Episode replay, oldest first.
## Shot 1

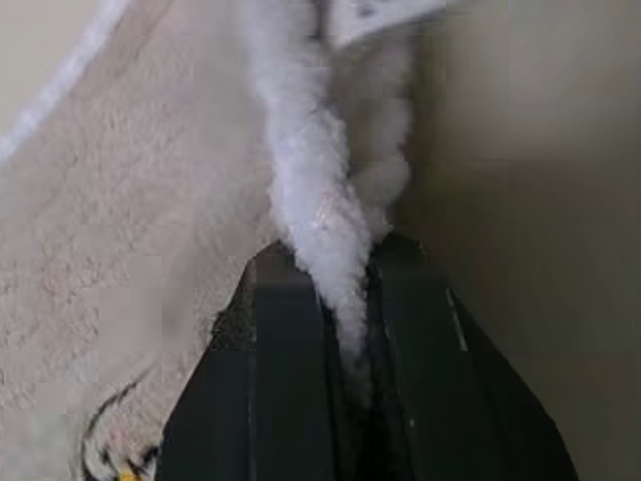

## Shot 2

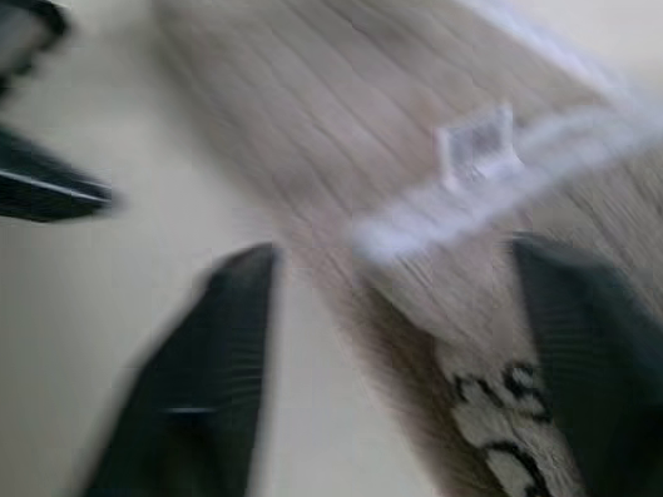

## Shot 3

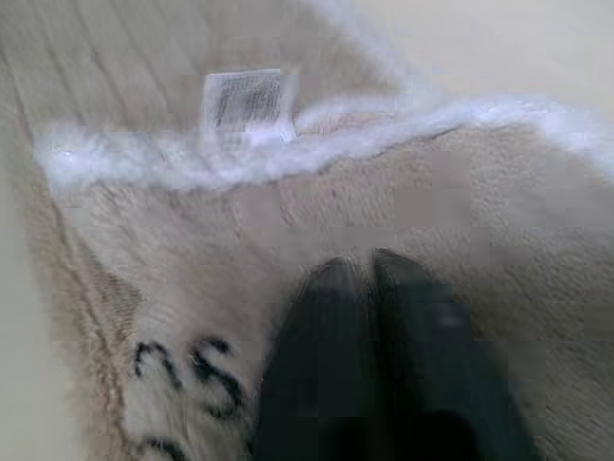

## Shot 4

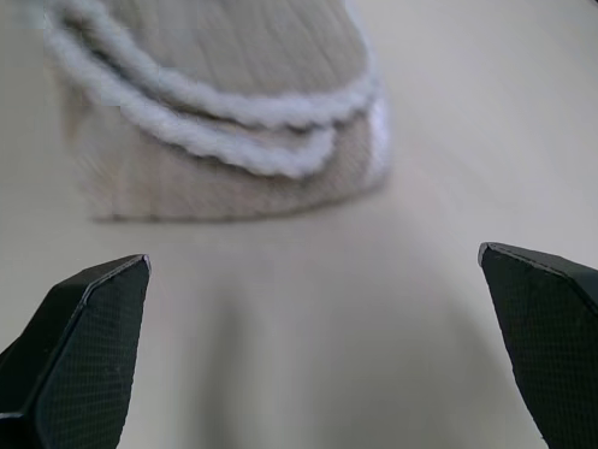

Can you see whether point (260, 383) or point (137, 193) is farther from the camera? point (137, 193)
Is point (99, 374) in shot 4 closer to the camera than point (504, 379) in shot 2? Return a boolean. true
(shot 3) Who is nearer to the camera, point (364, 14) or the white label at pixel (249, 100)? the white label at pixel (249, 100)
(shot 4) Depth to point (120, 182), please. 159 mm
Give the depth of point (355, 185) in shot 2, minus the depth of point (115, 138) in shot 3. 42 mm
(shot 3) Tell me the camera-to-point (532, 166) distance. 111 mm
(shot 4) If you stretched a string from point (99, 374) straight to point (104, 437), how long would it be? 10 mm
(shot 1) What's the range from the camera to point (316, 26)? 96 mm
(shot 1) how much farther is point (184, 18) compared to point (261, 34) 31 mm
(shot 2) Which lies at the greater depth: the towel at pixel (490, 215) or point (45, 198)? the towel at pixel (490, 215)
